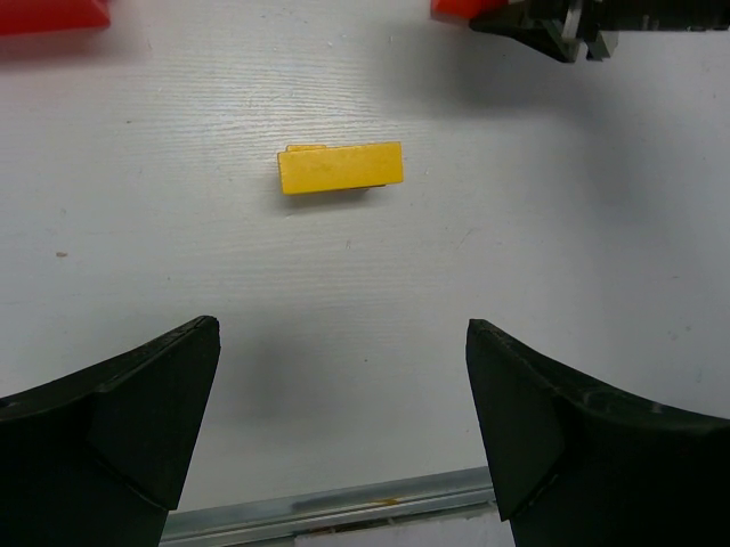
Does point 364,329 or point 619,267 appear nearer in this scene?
point 364,329

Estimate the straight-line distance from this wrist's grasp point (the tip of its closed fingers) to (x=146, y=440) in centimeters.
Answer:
6.8

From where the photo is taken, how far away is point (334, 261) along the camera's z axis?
341 millimetres

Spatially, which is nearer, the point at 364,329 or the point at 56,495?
the point at 56,495

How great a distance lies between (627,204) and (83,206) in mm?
427

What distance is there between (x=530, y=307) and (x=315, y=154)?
0.227 m

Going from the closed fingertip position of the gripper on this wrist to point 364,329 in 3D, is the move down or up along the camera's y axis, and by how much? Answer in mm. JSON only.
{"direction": "down", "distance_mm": 24}

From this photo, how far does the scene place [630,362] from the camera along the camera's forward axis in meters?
0.405

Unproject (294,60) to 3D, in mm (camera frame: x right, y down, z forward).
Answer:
(-44, -153, 315)

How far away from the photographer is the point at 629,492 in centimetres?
6.1

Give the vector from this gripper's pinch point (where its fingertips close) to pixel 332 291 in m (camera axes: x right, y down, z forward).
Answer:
(-0.013, -0.007, 0.195)

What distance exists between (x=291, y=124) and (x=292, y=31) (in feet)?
0.209

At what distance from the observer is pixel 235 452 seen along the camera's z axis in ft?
1.145

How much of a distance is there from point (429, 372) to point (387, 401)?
0.139ft

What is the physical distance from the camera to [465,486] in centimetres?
39.4

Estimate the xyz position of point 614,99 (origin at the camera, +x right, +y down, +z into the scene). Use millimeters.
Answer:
(212, -147, 364)

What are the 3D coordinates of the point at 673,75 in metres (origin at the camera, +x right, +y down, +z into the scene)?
(0.265, -0.169, 0.371)

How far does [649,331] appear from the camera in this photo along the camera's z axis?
40.4 cm

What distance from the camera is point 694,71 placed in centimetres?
37.3

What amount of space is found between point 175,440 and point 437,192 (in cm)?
27.9

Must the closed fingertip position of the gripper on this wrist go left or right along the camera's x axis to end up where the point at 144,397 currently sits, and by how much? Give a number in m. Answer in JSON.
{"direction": "left", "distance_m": 0.042}

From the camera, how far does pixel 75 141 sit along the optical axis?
11.67 inches

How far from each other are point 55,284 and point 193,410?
0.799ft

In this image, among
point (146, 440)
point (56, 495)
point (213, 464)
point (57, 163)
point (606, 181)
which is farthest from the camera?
point (606, 181)

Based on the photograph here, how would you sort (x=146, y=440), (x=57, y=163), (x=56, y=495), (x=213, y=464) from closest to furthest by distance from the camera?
(x=56, y=495) → (x=146, y=440) → (x=57, y=163) → (x=213, y=464)

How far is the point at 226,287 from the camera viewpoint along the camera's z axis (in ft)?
1.080

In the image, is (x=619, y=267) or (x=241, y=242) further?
(x=619, y=267)
